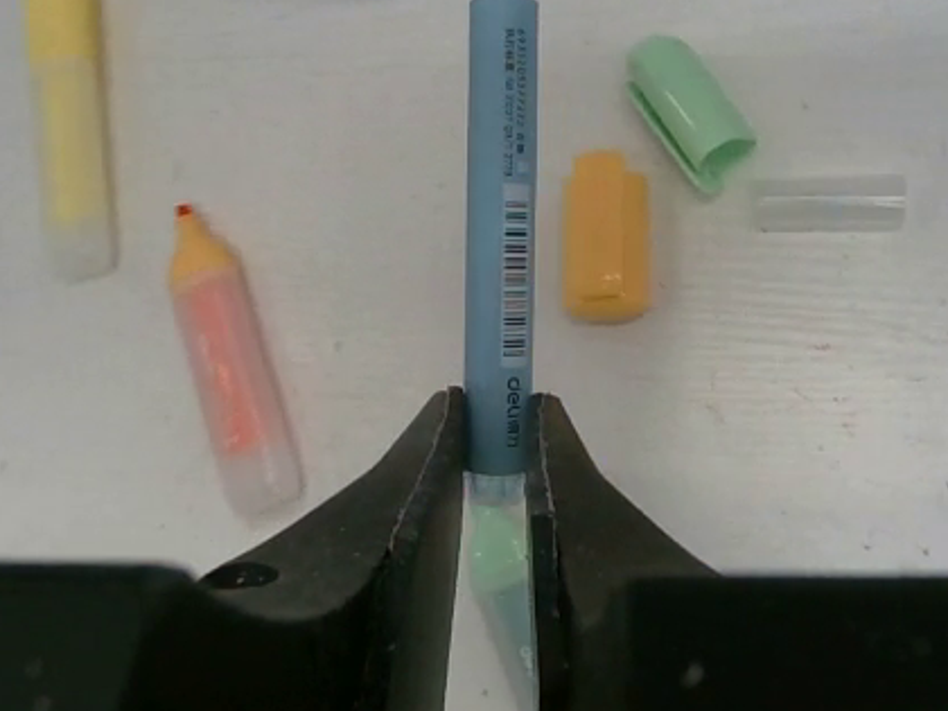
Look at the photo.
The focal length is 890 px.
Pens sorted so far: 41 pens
- Which is nearer to the camera, would you say: the pink marker at pixel x=235, y=364 or the thin blue pen at pixel x=497, y=136? Tell me briefly.
- That would be the thin blue pen.
- Sanity check: how long is the pink marker at pixel x=235, y=364 really? Tell me briefly.
- Around 10.5 cm long.
- Width of the pink marker at pixel x=235, y=364 please. Tell me briefly.
- Maybe 2.4 cm.
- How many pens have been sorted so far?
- So far, 41 pens have been sorted.
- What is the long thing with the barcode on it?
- It's a blue pen with a barcode and small print along its side.
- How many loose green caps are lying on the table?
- Just one.
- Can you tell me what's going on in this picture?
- A dark two-fingered gripper is over a pale surface with a blue pen between its jaws, and highlighters and loose caps are scattered around.
- How wide does the orange cap at pixel x=606, y=235 measure? Tell me briefly.
- I'd put it at 2.4 cm.
